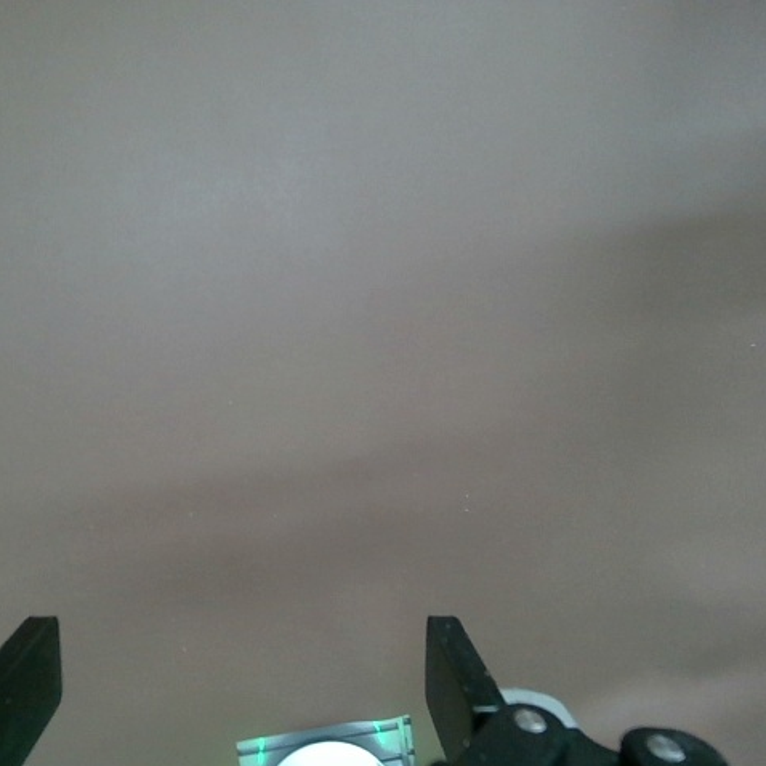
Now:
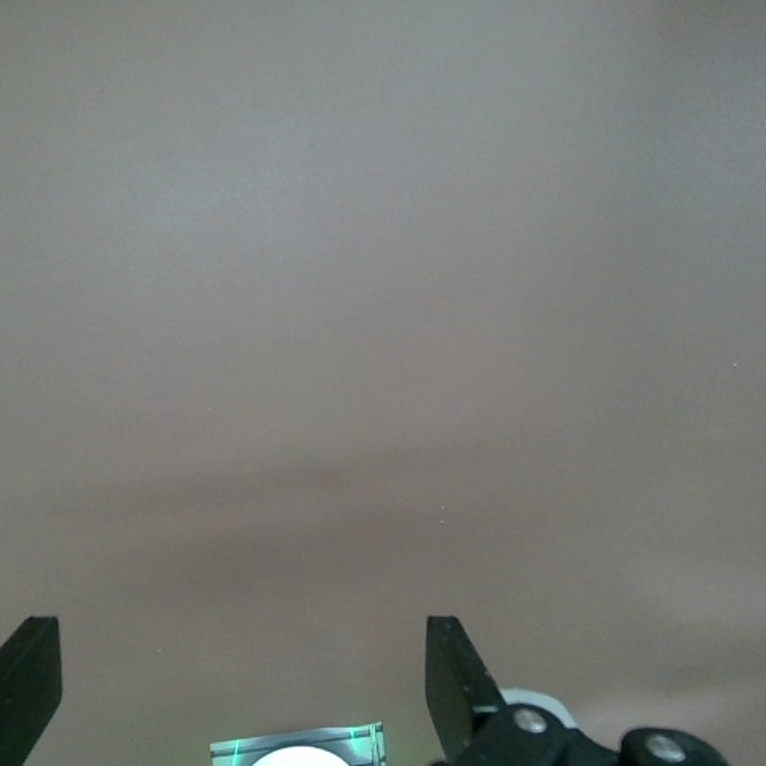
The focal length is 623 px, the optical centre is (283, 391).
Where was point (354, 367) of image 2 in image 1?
[375, 357]
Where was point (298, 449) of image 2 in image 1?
[320, 441]
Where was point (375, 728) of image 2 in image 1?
[403, 721]
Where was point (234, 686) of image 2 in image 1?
[259, 683]
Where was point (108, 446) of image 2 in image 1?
[127, 442]
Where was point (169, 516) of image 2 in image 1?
[190, 512]
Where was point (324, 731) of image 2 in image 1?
[351, 726]
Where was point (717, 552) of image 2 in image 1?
[739, 533]
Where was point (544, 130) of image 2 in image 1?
[559, 115]
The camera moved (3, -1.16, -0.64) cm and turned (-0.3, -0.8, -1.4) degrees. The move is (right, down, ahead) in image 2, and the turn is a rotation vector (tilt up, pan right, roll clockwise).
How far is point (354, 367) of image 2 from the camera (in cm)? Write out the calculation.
In image 1: (375, 357)
Lens distortion: small
With the camera's turn undone = (375, 357) rotated by (0.3, 0.8, 1.4) degrees = (385, 356)
Parallax in x = 385 - 354 = 31 px
Pixels from centre = 385 - 283 = 102 px
Depth = (focal length * move right - pixels from centre * move ahead) / parallax = (623 * 3 - 102 * (-0.64)) / 31 = (1869 - (-65.28)) / 31 = 1934.28 / 31 = 62.4 cm
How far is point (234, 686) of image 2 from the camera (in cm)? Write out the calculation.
In image 1: (259, 683)
Lens distortion: small
With the camera's turn undone = (259, 683) rotated by (0.3, 0.8, 1.4) degrees = (261, 678)
Parallax in x = 261 - 234 = 27 px
Pixels from centre = 261 - 283 = -22 px
Depth = (focal length * move right - pixels from centre * move ahead) / parallax = (623 * 3 - (-22) * (-0.64)) / 27 = (1869 - 14.08) / 27 = 1854.92 / 27 = 68.7 cm
